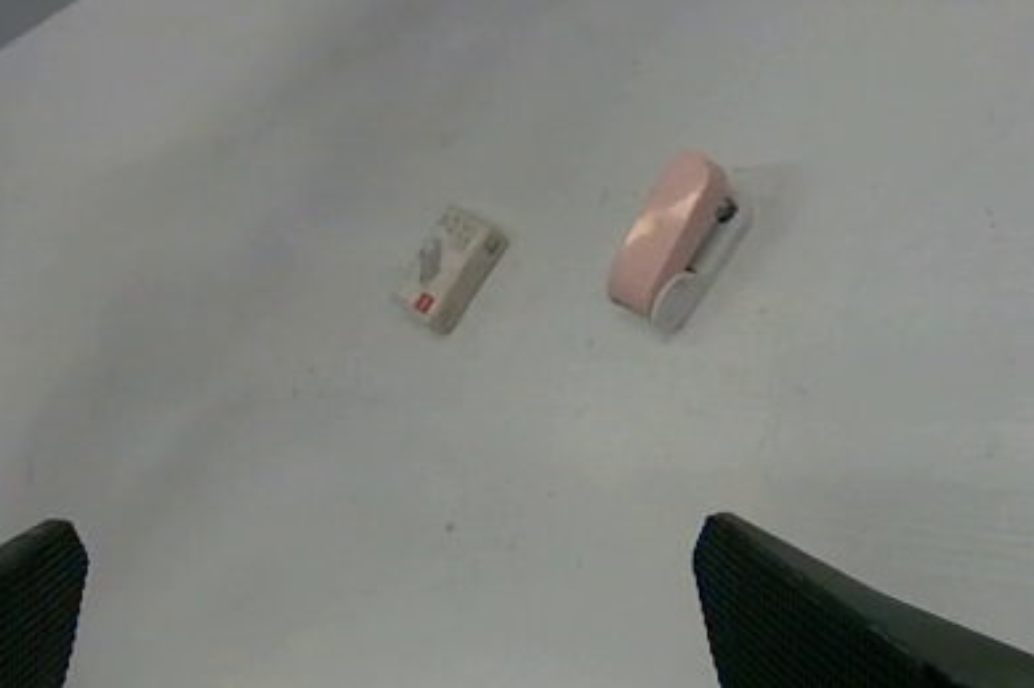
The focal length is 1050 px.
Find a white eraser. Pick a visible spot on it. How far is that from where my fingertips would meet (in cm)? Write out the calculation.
Where the fingertips would meet: at (388, 519), depth ≈ 14.9 cm
White eraser: at (463, 251), depth ≈ 47.8 cm
Ahead = object depth - fingertip depth = 47.8 - 14.9 = 32.9 cm
Right of the fingertips ≈ 3.1 cm
Down from the fingertips ≈ -8.3 cm
Distance = √(ahead² + right² + down²) = √(32.9² + 3.1² + (-8.3)²) = 34.1 cm
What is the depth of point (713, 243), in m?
0.409
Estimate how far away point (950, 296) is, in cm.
36.3
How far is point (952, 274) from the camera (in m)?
0.364
